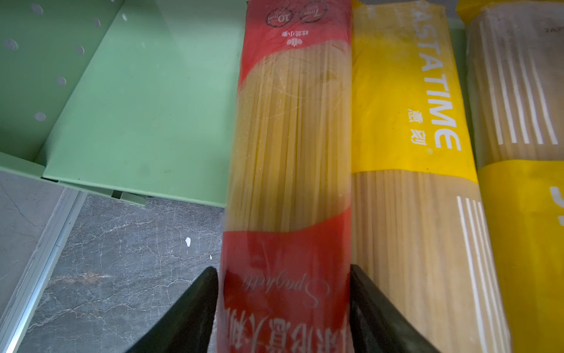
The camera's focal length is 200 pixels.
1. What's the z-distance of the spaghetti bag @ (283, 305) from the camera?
80 mm
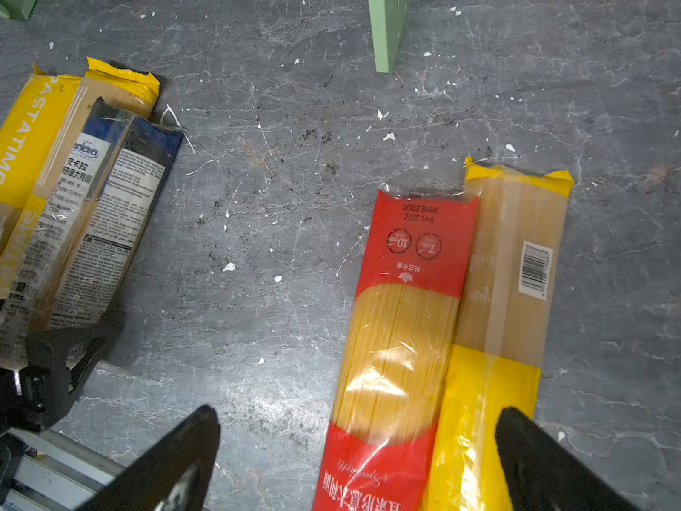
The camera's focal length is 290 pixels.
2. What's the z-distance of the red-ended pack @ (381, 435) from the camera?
207 mm
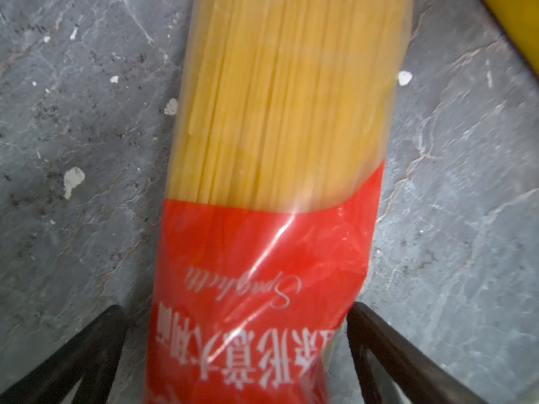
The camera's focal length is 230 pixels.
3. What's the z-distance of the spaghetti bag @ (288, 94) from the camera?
74 mm
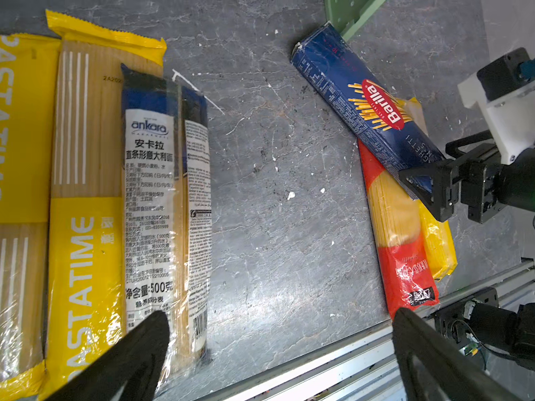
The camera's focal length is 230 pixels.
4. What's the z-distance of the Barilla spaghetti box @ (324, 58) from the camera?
309 mm
